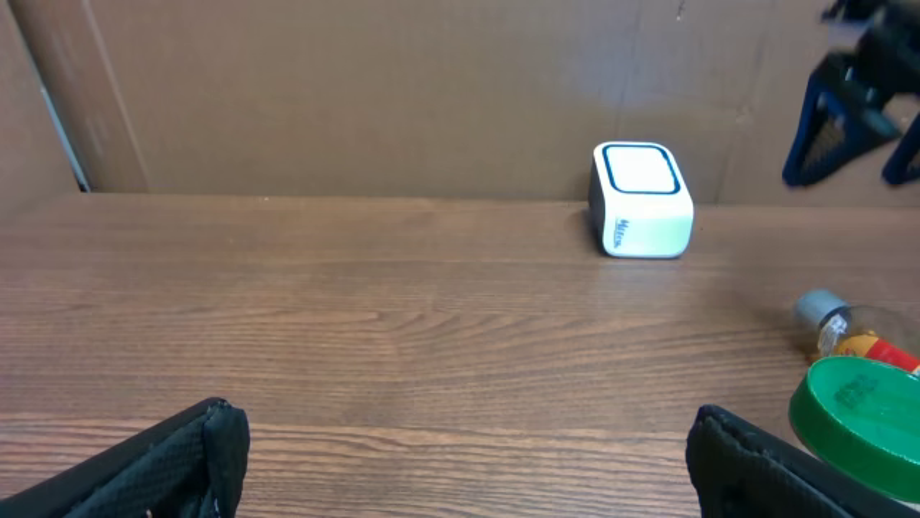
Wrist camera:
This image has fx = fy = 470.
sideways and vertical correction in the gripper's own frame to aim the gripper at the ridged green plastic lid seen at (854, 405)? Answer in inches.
Right 7.2 inches, then down 3.2 inches
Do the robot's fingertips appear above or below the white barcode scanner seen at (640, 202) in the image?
Below
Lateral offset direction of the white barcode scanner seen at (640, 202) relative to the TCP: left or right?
Right
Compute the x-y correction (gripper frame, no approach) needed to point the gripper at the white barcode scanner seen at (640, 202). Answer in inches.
Right 7.1 inches, then down 3.2 inches
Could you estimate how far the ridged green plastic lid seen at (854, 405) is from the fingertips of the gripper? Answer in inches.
Roughly 8.7 inches
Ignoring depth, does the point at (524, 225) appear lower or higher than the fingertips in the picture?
Higher
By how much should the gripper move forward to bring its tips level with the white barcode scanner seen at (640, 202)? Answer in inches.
Roughly 14.9 inches
